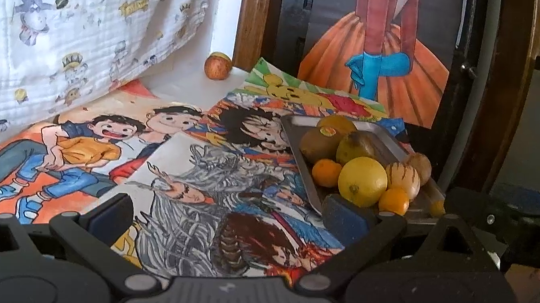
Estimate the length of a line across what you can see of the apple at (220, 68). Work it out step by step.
True span ≈ 6.4 cm
Opposite edges: (205, 61), (229, 72)
Apparent span = √((229 − 205)² + (72 − 61)²) = 26 px
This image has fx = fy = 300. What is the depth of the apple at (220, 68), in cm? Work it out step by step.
Distance = focal length × true span / apparent span = 300 × 6.4 / 26 = 73.8 cm
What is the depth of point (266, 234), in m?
0.224
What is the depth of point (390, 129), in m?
0.515
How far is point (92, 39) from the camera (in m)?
0.334
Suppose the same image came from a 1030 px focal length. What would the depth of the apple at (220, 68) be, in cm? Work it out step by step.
Distance = focal length × true span / apparent span = 1030 × 6.4 / 26 = 253.5 cm
